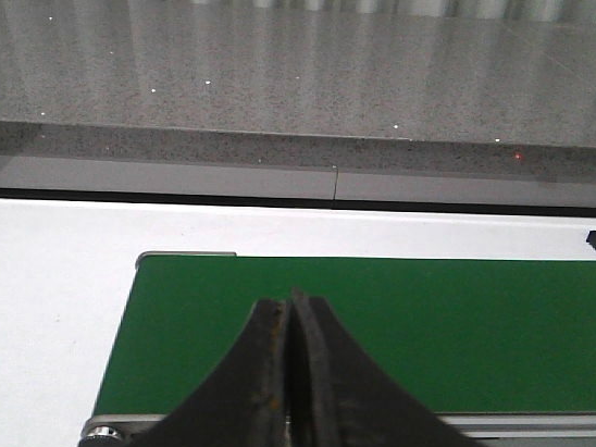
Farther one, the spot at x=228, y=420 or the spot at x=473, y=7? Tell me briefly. The spot at x=473, y=7, by depth.
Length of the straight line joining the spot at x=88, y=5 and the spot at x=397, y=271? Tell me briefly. Best guess: 35.6 inches.
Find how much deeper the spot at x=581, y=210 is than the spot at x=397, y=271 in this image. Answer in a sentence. My estimate is 8.6 inches.
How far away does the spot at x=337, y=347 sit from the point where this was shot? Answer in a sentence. I'd say 3.7 inches.
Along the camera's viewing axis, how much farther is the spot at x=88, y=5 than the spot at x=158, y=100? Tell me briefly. Around 15.6 inches, I think.
